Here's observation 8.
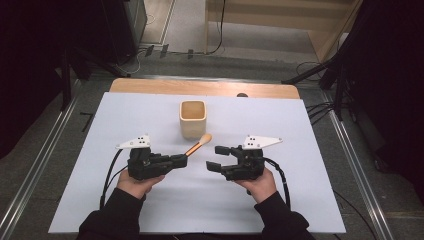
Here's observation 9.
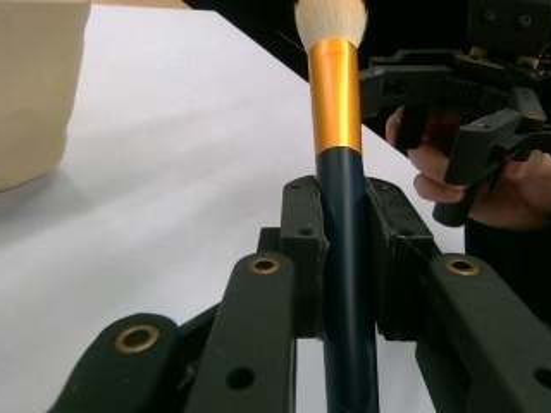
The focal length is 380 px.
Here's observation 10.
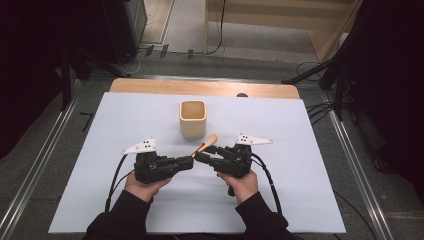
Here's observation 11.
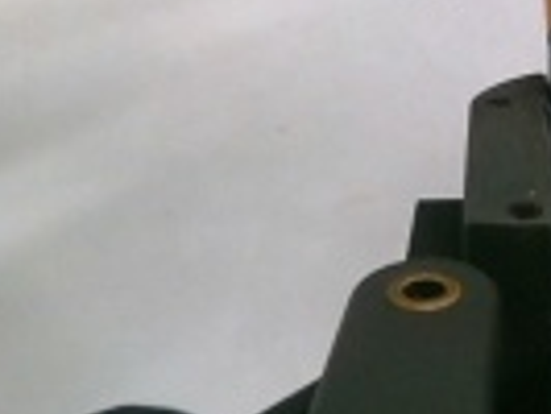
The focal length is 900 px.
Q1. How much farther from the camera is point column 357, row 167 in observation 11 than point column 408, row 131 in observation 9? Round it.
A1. 7 centimetres

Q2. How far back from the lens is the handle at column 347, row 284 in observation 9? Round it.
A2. 9 centimetres

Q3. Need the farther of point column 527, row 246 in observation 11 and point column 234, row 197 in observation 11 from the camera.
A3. point column 234, row 197 in observation 11

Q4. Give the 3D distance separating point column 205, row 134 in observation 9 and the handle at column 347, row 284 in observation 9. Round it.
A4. 28 centimetres

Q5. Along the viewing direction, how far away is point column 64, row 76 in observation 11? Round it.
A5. 28 centimetres

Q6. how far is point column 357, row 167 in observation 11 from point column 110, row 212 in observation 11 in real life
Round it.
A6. 8 centimetres

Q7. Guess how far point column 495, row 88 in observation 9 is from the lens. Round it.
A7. 19 centimetres

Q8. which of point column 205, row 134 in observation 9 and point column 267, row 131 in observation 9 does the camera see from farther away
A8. point column 267, row 131 in observation 9

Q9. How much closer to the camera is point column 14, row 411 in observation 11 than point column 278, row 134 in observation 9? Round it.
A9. 20 centimetres

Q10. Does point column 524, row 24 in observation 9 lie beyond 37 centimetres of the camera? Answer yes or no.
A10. no

